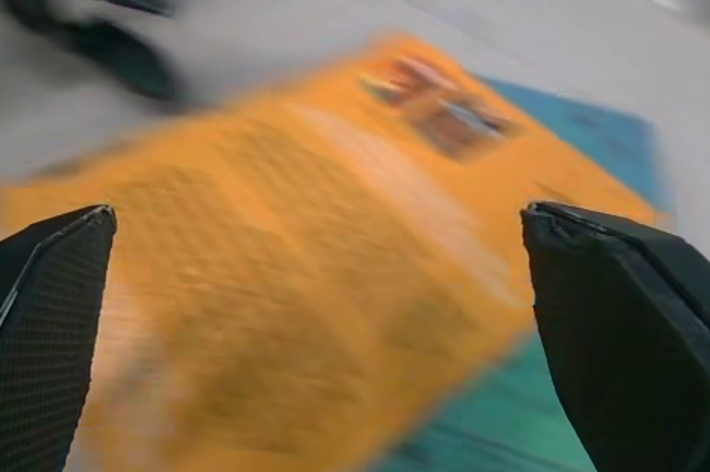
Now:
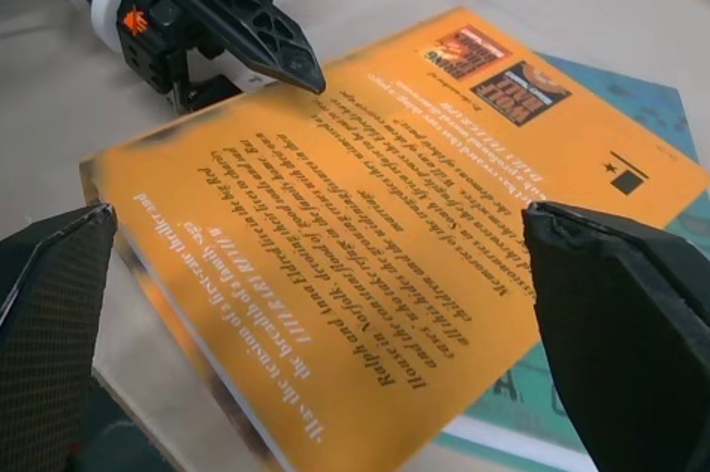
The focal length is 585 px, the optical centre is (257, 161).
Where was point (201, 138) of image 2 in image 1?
[102, 169]
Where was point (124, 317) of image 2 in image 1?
hidden
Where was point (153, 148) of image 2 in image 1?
[50, 179]
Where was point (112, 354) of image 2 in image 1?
hidden
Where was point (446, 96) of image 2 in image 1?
[375, 127]
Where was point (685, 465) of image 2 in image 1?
on the gripper
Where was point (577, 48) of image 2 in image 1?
[553, 76]
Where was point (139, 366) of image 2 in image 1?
hidden
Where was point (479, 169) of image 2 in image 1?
[397, 206]
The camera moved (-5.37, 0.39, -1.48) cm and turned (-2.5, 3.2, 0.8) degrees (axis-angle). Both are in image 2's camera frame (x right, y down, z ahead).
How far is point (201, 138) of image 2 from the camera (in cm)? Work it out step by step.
Same point in image 1: (102, 169)
Lens distortion: small
With the camera's turn undone = (102, 169) rotated by (2.5, -3.2, -0.8) degrees = (66, 146)
Parallax in x = 66 − 201 = -135 px
Pixels from centre = 66 − 257 = -191 px
Depth = (focal length × move right − pixels from centre × move ahead) ÷ parallax = (585 × (-5.37) − (-191) × (-1.48)) ÷ (-135) = (-3141.45 − 282.68) ÷ (-135) = -3424.13 ÷ (-135) = 25.4 cm
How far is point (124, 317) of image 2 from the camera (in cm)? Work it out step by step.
Same point in image 1: hidden, so can't triangulate
Estimated depth ≈ 25.7 cm
